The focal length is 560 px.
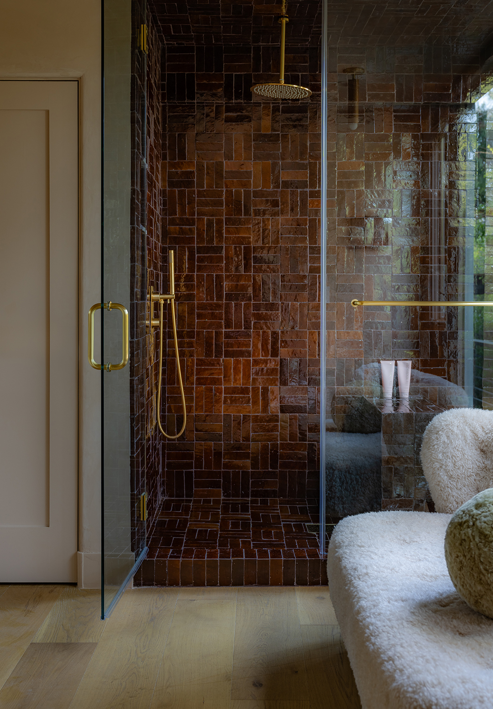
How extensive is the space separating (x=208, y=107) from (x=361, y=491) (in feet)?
7.76

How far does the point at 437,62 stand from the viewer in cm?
223

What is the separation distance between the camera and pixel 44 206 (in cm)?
248

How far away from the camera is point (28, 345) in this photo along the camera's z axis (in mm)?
2520

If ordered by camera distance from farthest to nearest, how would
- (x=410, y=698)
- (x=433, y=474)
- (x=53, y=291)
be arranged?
(x=53, y=291) > (x=433, y=474) > (x=410, y=698)

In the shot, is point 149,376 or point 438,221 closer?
point 438,221

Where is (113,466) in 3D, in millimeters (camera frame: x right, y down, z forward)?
(-484, 410, 2043)

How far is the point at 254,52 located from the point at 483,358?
2.26 meters

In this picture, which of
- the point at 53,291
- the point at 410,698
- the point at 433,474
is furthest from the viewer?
the point at 53,291

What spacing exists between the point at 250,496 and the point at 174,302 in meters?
1.28

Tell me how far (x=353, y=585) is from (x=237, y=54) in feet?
9.83

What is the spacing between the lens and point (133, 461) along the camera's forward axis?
7.64 feet

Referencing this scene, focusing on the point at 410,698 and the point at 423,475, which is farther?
the point at 423,475

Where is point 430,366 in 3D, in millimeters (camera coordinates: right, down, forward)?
(746, 48, 2270)

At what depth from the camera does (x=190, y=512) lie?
3.17 m

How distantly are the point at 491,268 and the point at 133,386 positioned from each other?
1.54 metres

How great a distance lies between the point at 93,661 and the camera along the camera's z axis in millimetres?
1937

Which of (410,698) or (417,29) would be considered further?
(417,29)

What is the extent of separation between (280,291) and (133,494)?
156 centimetres

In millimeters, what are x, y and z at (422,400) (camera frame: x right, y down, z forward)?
(712, 187, 2266)

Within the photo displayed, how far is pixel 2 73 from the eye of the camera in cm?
242

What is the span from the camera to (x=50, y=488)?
2512mm

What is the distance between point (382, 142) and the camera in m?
2.25
